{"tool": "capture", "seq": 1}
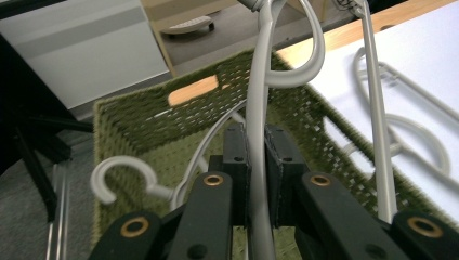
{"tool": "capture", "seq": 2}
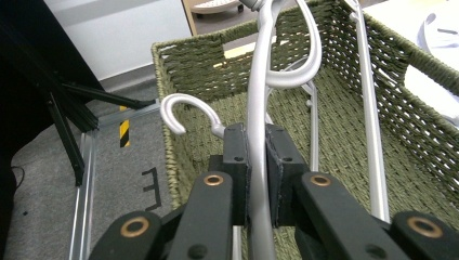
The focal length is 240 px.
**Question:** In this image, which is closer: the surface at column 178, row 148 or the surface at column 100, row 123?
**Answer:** the surface at column 178, row 148

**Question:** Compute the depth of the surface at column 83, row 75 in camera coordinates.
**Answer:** 3.7 feet

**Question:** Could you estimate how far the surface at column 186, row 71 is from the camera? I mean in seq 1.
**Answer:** 5.2 feet

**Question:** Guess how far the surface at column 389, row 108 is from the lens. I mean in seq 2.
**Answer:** 0.9 feet

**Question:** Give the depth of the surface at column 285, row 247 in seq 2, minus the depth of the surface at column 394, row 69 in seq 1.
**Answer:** -0.6 feet

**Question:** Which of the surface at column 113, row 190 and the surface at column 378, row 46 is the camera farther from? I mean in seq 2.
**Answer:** the surface at column 113, row 190

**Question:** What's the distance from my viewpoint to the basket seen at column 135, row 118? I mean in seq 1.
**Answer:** 1.2 feet

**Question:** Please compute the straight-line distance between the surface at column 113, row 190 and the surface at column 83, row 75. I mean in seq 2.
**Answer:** 1.9 feet

